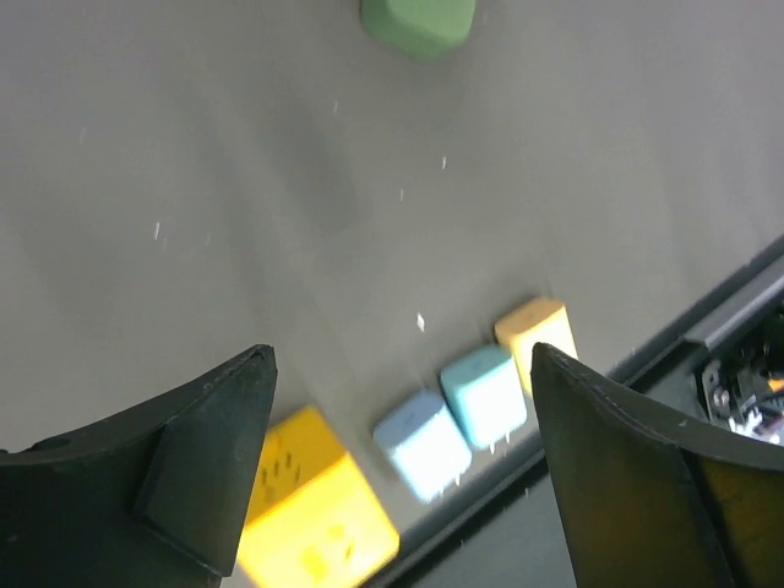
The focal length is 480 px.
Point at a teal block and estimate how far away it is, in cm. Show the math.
Position in the image: (486, 392)
Edges: (467, 354), (507, 435)
Apparent span = √((507 − 467)² + (435 − 354)²) = 90 px
Real span ≈ 5.4 cm
Distance from the camera = focal length × real span / apparent span = 480 × 5.4 / 90 = 28.8 cm
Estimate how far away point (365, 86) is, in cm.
23.7
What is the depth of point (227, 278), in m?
0.225
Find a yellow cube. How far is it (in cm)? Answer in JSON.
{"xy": [316, 515], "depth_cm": 20.1}
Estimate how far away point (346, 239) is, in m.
0.247
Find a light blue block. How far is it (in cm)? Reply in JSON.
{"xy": [423, 444], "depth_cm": 25.9}
